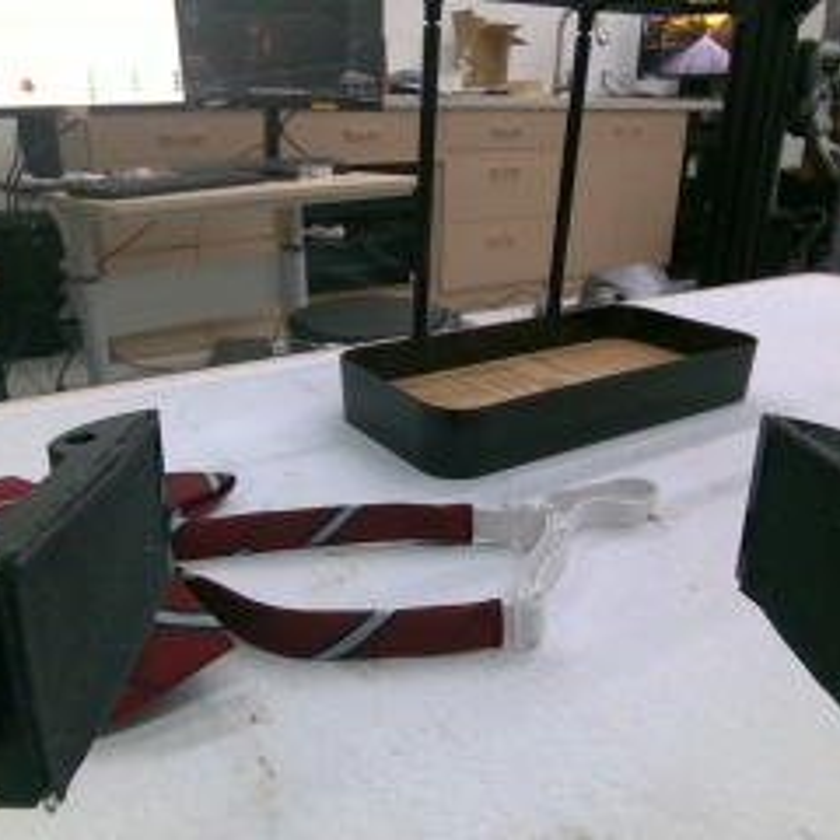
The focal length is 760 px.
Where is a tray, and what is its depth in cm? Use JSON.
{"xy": [547, 407], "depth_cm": 31.4}
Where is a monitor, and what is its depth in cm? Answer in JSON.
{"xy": [281, 54], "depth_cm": 183.2}
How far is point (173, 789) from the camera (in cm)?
16.7
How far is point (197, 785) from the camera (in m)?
0.17
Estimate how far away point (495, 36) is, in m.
2.98
